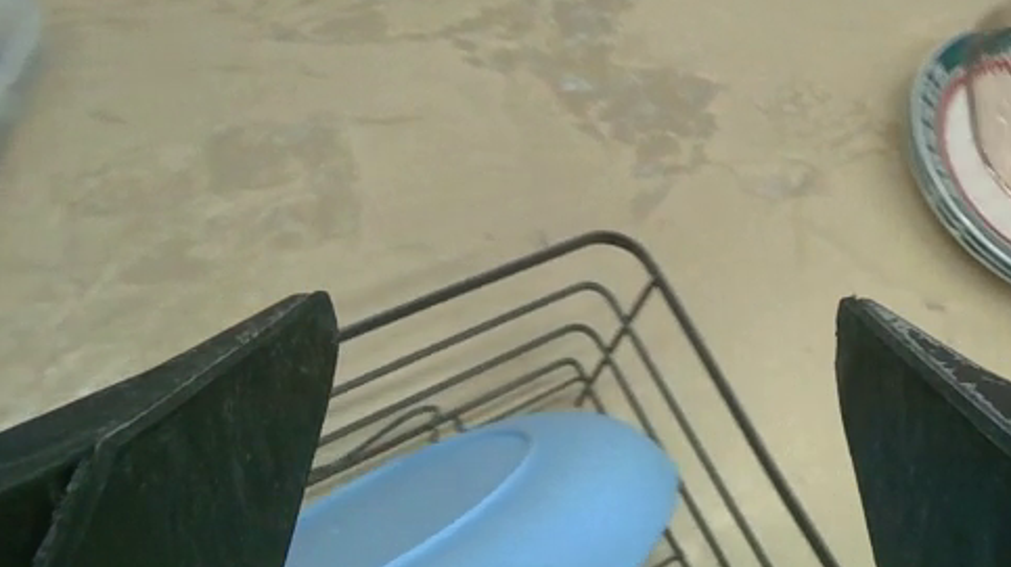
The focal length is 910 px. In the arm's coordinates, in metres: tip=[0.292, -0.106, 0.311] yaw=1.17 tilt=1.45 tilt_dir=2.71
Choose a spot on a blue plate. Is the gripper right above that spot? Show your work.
Blue plate: at (463, 557)
Going straight down, the gripper lands at: (510, 513)
Gap right in the image ~ -0.012 m
Gap up in the image ~ -0.013 m
Image right, in the arm's axes = (cos(yaw), sin(yaw)) = (cos(1.17), sin(1.17)) = (0.390, 0.921)
Image up, in the arm's axes = (-sin(yaw), cos(yaw)) = (-0.921, 0.390)
Move = gap right * image right + gap up * image up = -0.012 * (0.390, 0.921) + (-0.013) * (-0.921, 0.390) = (0.007, -0.016) m
New position = tip + move = (0.292, -0.106) + (0.007, -0.016) = (0.299, -0.122) m
Length of the move = sqrt(0.007**2 + (-0.016)**2) = 0.017 m
Lined up (within 0.02 m)? 0.017 < 0.02, so yes
